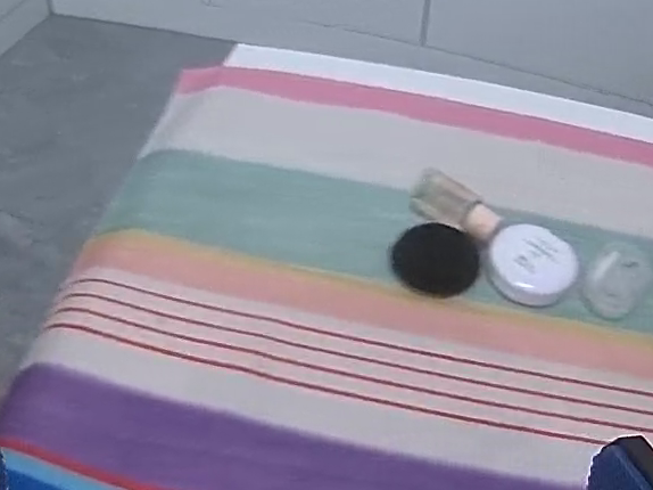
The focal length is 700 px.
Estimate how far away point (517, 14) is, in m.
1.181
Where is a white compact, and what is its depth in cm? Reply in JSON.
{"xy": [529, 260], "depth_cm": 41.1}
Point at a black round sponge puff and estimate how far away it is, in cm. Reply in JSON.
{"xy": [435, 260], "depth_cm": 42.1}
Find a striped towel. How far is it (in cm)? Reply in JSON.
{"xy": [245, 435], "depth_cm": 34.9}
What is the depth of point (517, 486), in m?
0.327
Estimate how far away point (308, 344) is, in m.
0.388
